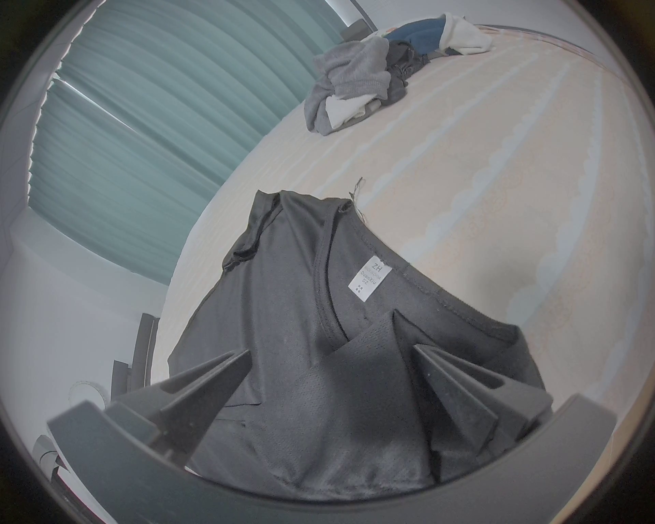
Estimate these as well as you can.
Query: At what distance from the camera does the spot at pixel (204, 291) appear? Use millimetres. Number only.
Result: 371
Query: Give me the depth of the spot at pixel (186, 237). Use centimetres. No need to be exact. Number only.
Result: 152
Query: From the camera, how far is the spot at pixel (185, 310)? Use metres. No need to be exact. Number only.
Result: 0.45
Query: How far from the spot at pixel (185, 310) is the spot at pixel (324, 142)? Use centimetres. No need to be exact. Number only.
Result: 59
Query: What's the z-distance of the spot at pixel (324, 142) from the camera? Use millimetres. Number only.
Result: 299
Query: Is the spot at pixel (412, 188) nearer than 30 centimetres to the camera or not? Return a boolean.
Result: true
